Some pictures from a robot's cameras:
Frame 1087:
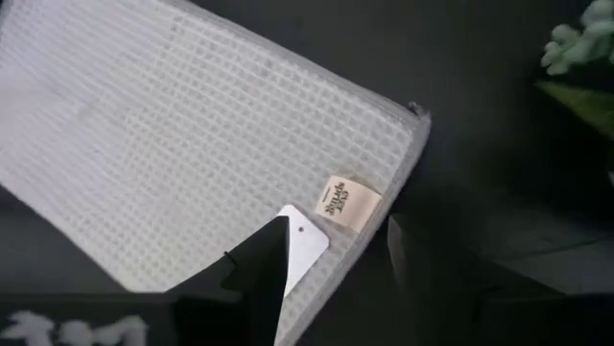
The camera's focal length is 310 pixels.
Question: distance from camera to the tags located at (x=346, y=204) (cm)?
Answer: It's about 17.8 cm away.

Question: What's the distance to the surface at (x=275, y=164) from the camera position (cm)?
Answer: 19.2 cm, roughly.

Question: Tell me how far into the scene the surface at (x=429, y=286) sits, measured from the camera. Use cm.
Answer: 7.7 cm, roughly.

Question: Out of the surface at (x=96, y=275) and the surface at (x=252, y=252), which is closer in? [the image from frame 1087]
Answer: The surface at (x=252, y=252) is closer to the camera.

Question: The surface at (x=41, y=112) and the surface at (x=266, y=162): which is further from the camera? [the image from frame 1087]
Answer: The surface at (x=41, y=112).

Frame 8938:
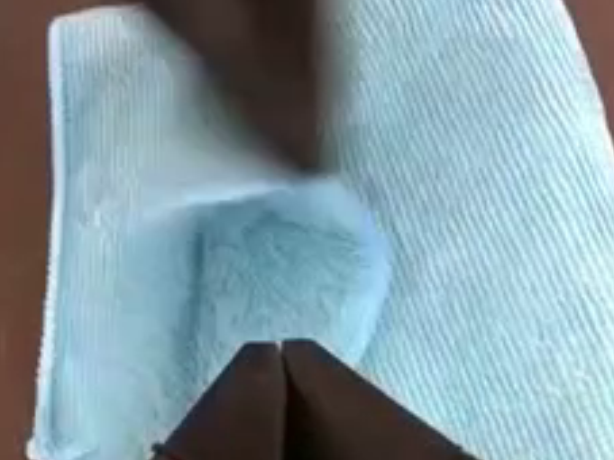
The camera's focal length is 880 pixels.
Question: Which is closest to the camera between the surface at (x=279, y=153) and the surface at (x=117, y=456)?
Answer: the surface at (x=279, y=153)

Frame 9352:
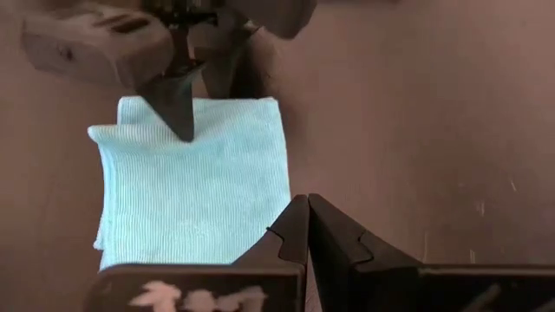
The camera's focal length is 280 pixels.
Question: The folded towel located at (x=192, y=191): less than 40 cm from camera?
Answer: yes

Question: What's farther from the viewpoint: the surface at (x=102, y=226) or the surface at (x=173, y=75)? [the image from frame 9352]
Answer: The surface at (x=102, y=226) is farther.

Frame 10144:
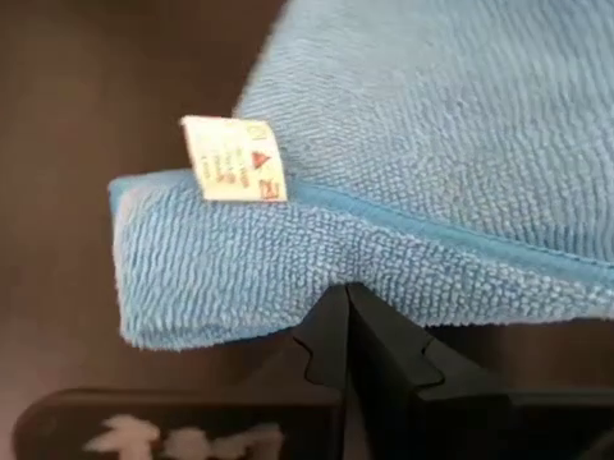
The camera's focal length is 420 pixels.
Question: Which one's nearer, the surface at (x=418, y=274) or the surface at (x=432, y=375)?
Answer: The surface at (x=432, y=375) is nearer.

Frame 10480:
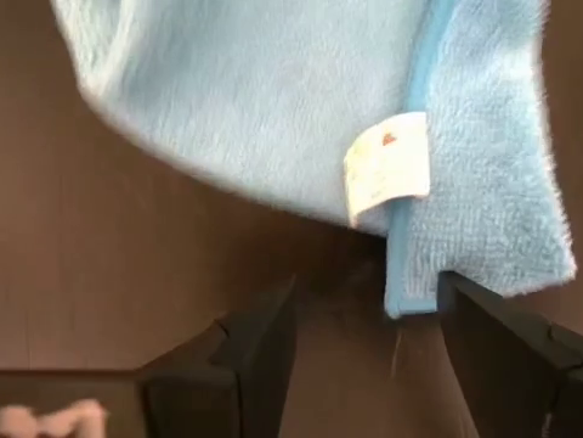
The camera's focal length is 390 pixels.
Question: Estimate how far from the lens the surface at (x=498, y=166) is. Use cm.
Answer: The surface at (x=498, y=166) sits about 9.9 cm away.

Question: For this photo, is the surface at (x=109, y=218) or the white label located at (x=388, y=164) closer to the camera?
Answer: Should be the white label located at (x=388, y=164).

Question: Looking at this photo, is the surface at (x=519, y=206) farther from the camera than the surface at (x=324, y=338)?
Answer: no

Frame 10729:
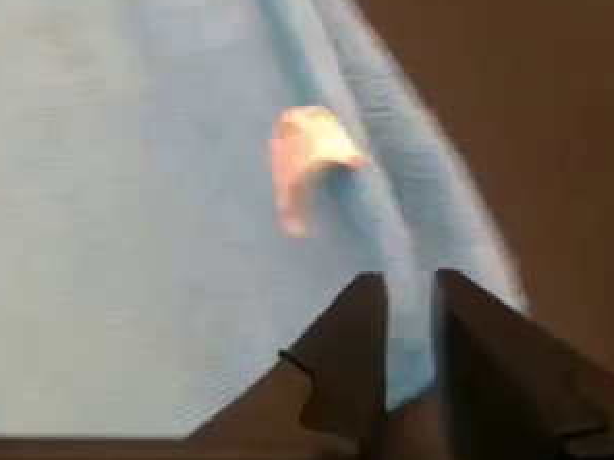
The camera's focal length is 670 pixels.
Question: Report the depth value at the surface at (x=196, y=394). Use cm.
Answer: It's roughly 17.9 cm from the lens.

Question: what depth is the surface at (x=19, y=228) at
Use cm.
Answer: Maybe 19.5 cm.

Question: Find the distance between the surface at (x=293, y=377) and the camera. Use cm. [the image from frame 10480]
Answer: Looks like 12.6 cm.

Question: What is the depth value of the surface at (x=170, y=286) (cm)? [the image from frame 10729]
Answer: Its depth is about 18.7 cm.

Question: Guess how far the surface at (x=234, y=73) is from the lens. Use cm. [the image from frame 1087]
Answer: I'd say 20.2 cm.

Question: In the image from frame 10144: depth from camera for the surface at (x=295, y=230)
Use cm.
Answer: I'd estimate 10.2 cm.

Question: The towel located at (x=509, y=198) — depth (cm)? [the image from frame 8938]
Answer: Estimated at 22.5 cm.

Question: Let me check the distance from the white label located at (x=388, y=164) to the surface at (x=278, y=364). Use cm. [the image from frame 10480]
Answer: Looks like 5.5 cm.

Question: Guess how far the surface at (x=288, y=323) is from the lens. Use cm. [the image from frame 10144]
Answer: About 10.4 cm from the camera.

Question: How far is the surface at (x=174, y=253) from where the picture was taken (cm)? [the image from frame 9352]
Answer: Around 22.0 cm.

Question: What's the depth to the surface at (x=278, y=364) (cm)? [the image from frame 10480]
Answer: It's 8.3 cm away.

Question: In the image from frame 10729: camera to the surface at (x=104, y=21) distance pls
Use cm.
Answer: Roughly 21.9 cm from the viewpoint.

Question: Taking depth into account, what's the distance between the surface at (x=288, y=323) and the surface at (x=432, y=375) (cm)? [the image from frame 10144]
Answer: 4.8 cm

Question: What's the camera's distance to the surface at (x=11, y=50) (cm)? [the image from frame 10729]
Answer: 21.5 cm, roughly.

